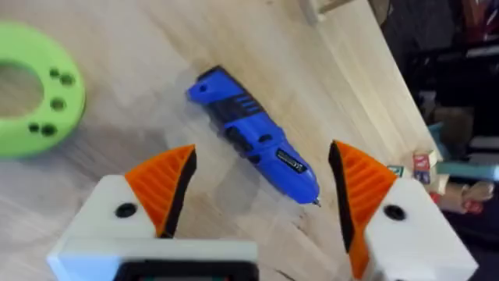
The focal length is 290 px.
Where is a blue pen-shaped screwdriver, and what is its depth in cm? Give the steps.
Pixel: (253, 136)
Edge pixels: (243, 155), (275, 124)
Size in the image = √((275 − 243)² + (155 − 124)²) = 45 px
Physical size ≈ 4.8 cm
Distance = focal length × physical size / size in the image = 290 × 4.8 / 45 = 30.9 cm
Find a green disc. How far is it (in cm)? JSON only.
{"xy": [39, 98], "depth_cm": 21.0}
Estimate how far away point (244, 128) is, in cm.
28.6
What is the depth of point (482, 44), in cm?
211.5
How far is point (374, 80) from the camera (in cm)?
48.8
